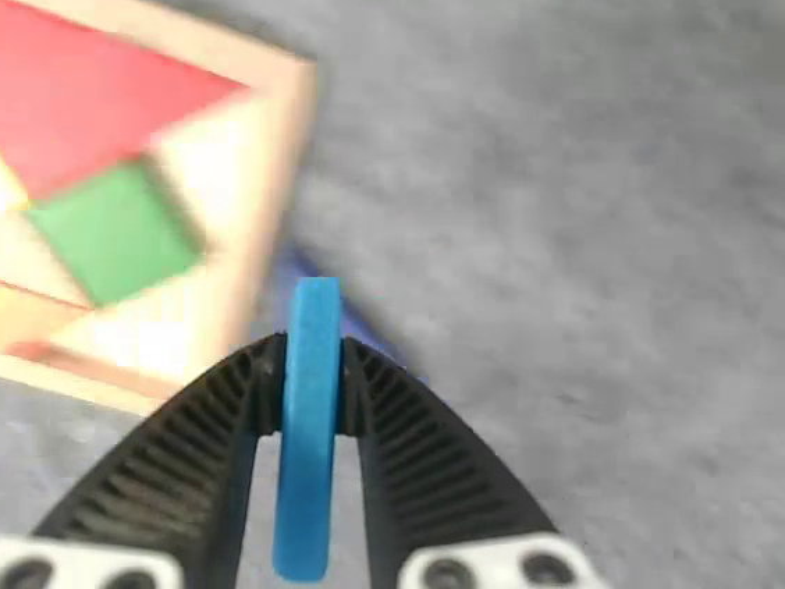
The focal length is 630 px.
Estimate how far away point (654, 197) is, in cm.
17.9
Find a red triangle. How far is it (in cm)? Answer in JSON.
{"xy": [68, 100], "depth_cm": 15.9}
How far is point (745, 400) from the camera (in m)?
0.203
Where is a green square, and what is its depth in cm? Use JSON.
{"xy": [114, 230], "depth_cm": 17.4}
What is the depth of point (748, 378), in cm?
20.0
